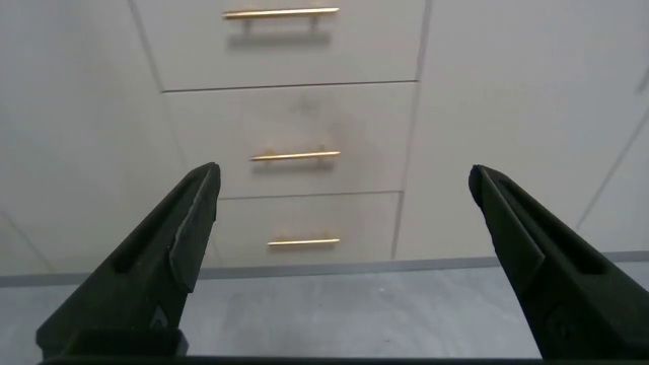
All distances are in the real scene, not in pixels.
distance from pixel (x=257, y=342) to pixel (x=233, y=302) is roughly 4.6in
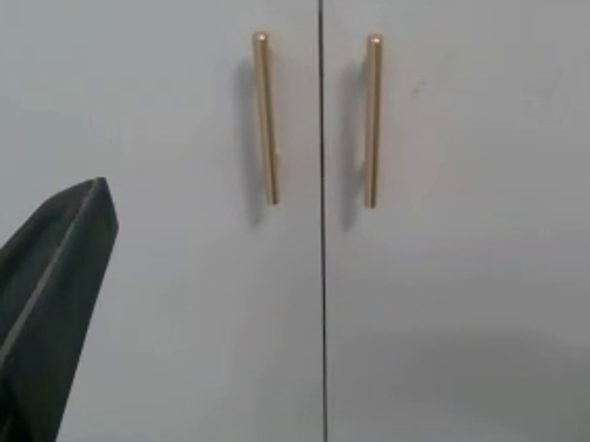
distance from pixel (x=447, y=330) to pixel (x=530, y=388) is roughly 5.3in
